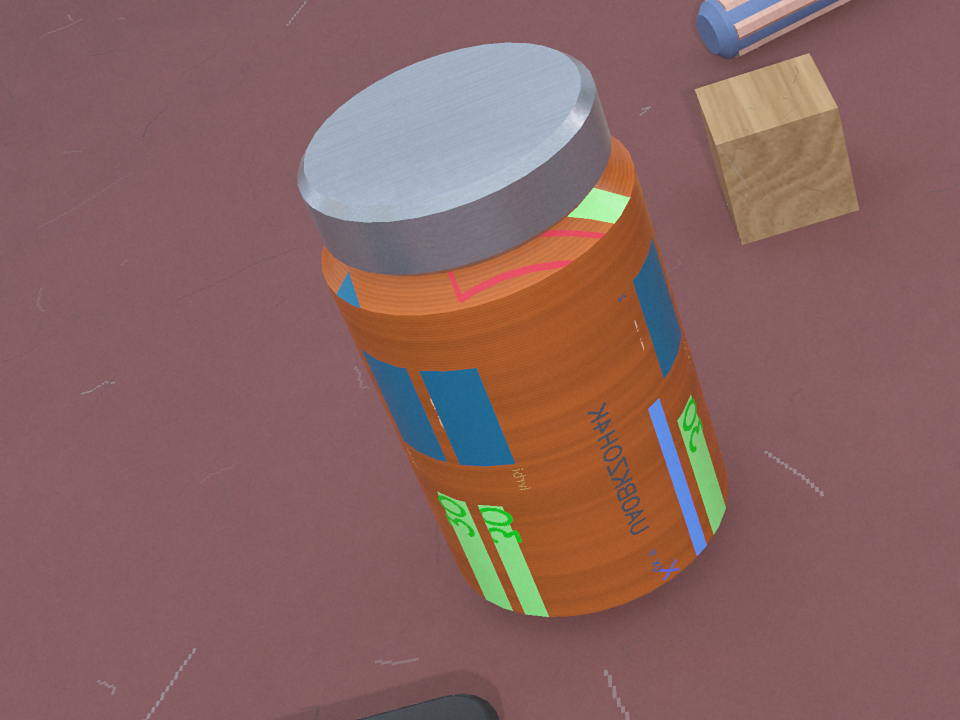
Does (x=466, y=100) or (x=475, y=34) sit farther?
(x=475, y=34)

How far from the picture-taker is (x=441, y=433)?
28.9 cm

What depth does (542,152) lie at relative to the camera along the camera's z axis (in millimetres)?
260

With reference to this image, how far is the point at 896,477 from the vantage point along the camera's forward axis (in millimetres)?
322

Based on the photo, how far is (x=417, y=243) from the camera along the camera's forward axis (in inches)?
10.33

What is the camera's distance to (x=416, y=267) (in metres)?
0.266

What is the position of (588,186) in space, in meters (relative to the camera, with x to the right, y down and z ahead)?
(0.018, -0.030, 0.269)

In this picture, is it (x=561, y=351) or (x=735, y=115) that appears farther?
(x=735, y=115)

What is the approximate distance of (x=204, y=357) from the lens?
44.1 cm

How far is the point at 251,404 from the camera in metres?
0.415

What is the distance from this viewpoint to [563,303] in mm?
270

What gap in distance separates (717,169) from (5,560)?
0.208 metres

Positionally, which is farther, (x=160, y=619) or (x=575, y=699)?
(x=160, y=619)

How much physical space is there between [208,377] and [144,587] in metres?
0.078

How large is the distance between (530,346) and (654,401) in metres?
0.032

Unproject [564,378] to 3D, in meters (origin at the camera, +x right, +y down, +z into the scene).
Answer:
(0.015, 0.003, 0.278)

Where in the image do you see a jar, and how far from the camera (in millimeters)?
(519, 325), 269 millimeters

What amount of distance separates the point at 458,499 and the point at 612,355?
0.144ft
